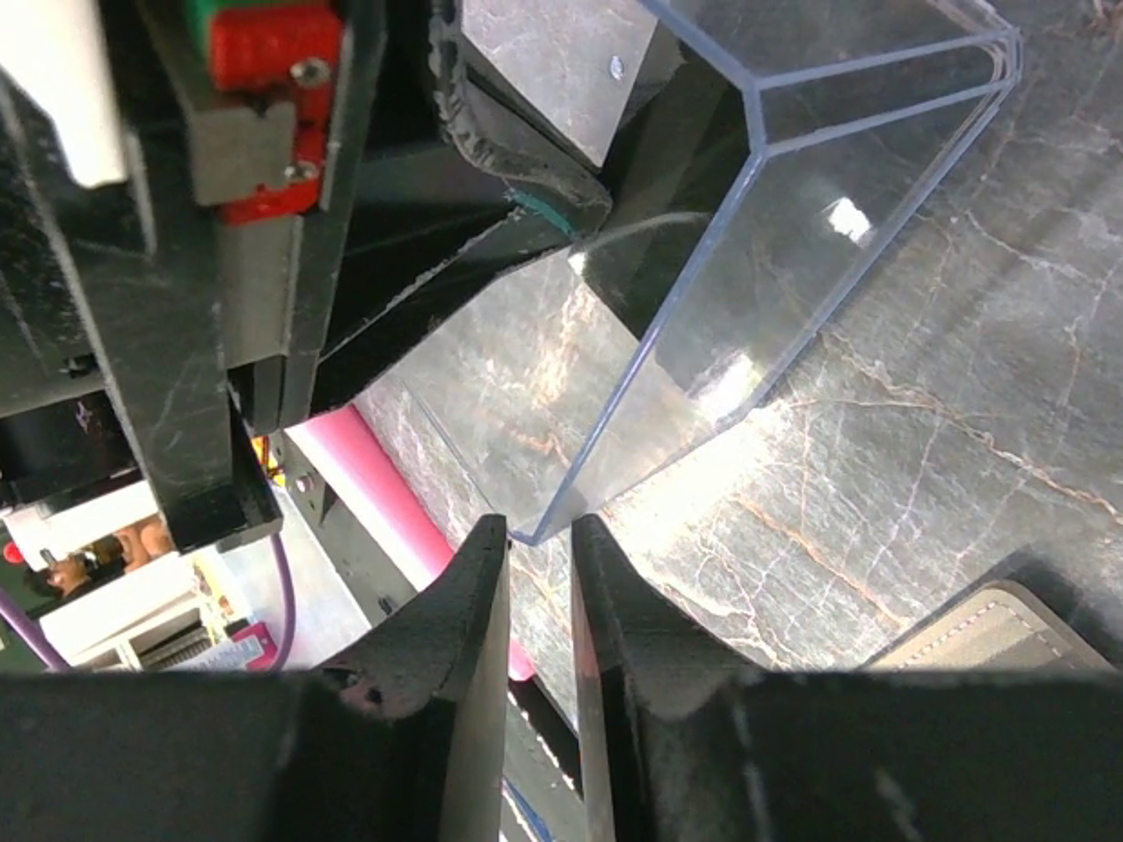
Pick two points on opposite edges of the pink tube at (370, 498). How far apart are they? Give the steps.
True size ≈ 2.8 cm
Edges: (353, 512), (400, 475)
Size in the image = √((400 - 353)² + (512 - 475)²) = 60 px
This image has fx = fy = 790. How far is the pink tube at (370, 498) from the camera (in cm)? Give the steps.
Depth = focal length · true size / size in the image = 790 · 2.8 / 60 = 36.9 cm
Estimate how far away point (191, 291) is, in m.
0.064
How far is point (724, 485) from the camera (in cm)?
19.0
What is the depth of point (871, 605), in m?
0.168
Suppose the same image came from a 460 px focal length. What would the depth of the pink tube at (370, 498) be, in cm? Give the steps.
Depth = focal length · true size / size in the image = 460 · 2.8 / 60 = 21.5 cm
